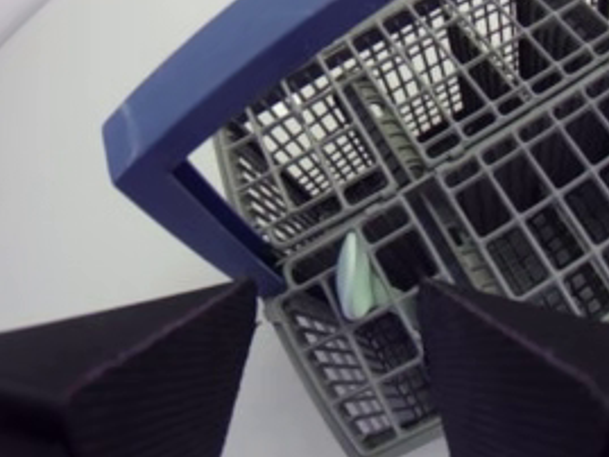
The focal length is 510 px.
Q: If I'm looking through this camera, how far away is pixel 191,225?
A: 12.1 centimeters.
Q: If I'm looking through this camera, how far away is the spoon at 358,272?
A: 15.6 centimeters.
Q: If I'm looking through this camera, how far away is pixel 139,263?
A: 34.7 centimeters.
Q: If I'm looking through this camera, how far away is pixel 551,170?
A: 16.4 centimeters.
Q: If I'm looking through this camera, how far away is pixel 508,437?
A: 6.5 centimeters.
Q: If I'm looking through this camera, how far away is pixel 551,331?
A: 6.5 centimeters.
